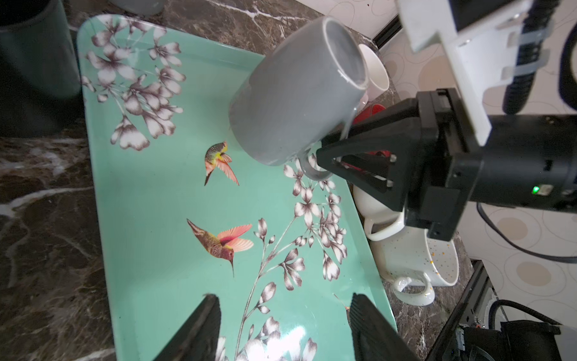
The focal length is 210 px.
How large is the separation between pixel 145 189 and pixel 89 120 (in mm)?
66

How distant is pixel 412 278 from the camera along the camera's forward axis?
11.71 inches

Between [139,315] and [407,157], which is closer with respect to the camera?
[407,157]

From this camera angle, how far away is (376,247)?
0.339 meters

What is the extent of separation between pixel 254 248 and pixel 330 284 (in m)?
0.118

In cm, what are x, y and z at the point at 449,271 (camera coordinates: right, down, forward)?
(23.5, 12.4, 31.5)

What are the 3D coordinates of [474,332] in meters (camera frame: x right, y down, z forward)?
(0.347, 0.265, 0.401)

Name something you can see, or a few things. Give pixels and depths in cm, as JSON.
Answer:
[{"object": "gray mug", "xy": [290, 94], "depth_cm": 15.6}, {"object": "tray", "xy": [148, 208], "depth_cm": 19.2}]

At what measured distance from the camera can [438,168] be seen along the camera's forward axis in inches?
5.22

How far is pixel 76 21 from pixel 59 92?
0.373 ft

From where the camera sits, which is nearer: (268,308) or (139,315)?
(139,315)

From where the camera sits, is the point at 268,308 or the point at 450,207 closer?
the point at 450,207

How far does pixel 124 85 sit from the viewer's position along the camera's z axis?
0.215m

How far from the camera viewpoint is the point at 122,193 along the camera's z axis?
185 mm

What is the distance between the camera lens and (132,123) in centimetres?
20.8

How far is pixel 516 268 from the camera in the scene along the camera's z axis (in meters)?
0.583

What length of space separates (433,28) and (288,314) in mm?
256

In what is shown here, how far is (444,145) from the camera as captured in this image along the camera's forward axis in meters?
0.130
